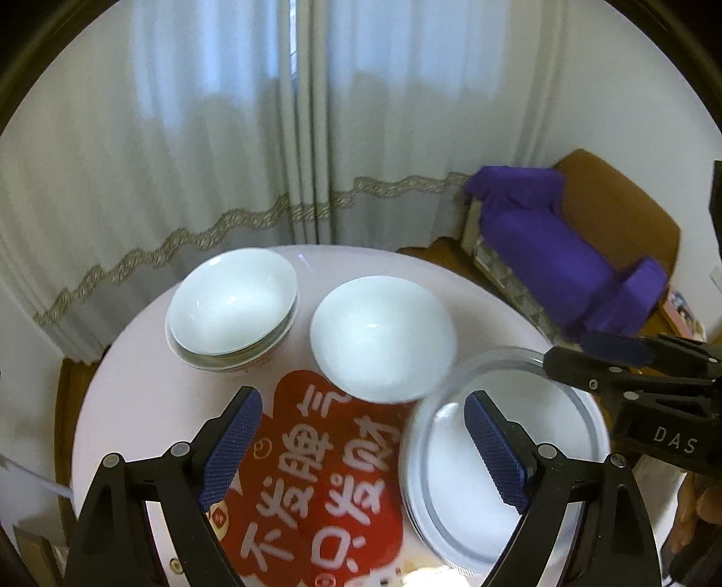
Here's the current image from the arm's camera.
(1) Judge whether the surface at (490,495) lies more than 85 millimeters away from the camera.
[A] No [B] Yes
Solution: [B] Yes
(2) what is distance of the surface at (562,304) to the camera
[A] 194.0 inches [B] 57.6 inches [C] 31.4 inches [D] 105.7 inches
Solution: [C] 31.4 inches
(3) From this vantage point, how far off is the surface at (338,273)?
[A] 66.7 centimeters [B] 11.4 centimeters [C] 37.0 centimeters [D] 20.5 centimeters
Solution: [C] 37.0 centimeters
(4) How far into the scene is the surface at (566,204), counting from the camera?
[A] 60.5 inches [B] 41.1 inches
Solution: [B] 41.1 inches
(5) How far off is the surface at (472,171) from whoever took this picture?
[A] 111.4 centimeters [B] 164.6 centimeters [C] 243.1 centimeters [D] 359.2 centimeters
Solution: [A] 111.4 centimeters
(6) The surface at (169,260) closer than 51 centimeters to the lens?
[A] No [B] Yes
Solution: [A] No
